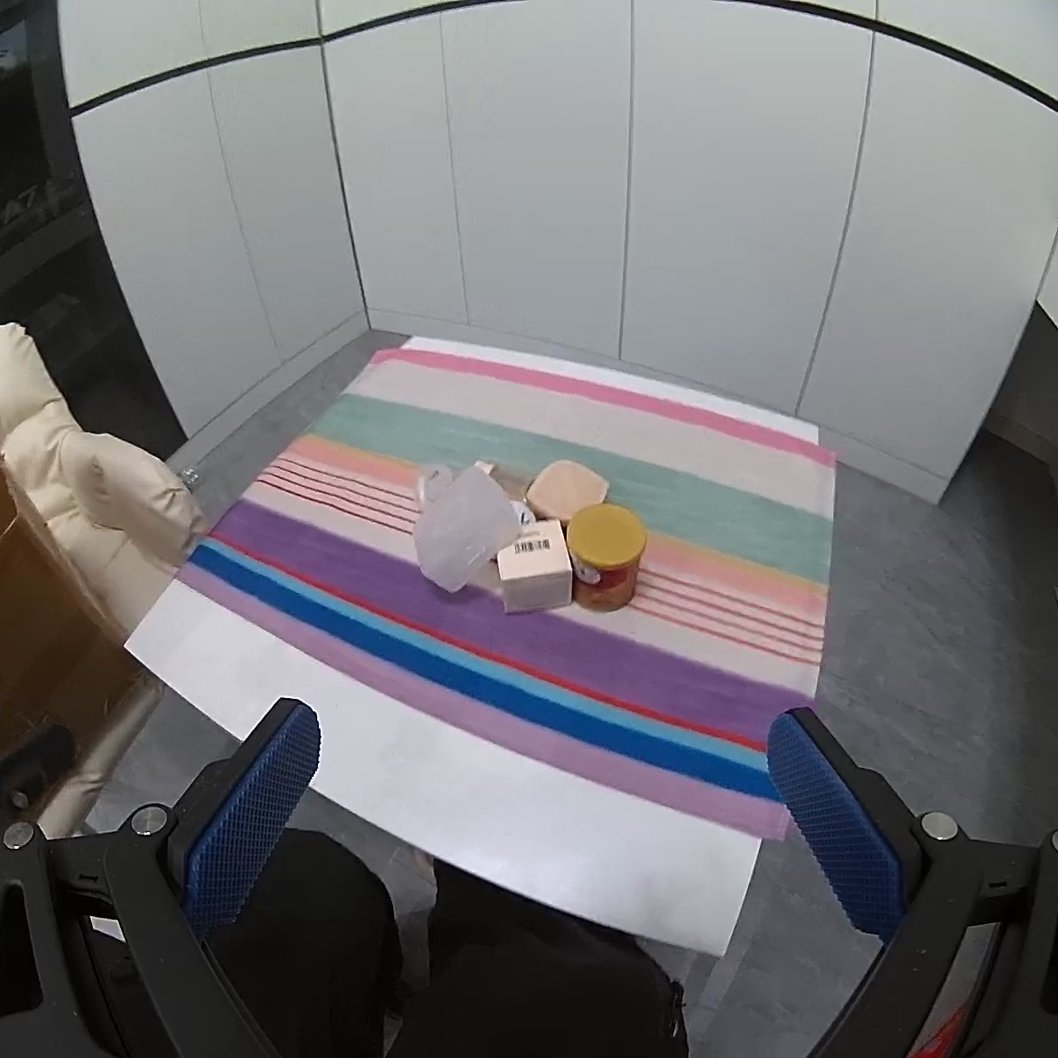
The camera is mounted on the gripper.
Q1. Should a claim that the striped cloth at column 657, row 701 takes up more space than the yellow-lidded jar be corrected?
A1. No.

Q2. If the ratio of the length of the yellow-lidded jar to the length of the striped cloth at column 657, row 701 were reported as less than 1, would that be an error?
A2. No.

